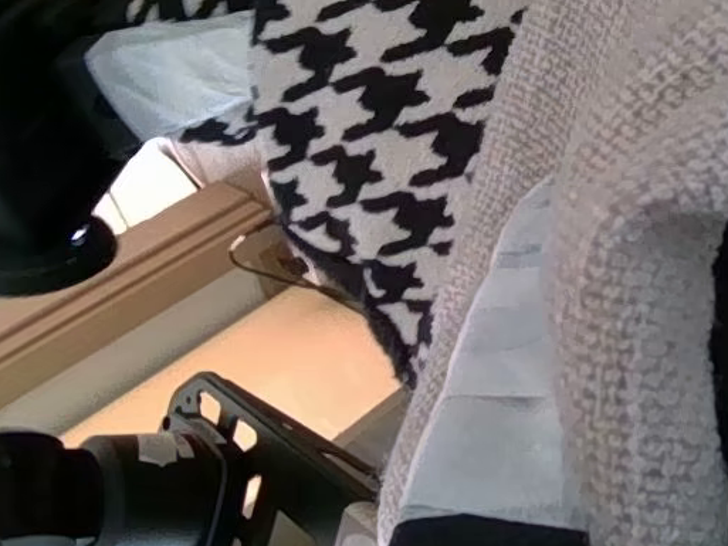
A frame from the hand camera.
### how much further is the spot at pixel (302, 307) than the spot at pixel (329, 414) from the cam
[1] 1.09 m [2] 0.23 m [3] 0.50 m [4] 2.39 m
[2]

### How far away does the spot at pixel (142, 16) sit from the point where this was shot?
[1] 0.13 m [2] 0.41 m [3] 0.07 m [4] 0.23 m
[4]

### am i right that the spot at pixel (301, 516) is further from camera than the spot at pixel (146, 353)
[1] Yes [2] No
[2]

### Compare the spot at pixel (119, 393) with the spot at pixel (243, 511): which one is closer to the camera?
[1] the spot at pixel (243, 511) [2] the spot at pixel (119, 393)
[1]

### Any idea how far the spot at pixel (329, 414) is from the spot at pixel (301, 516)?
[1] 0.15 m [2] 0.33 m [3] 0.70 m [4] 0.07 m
[3]

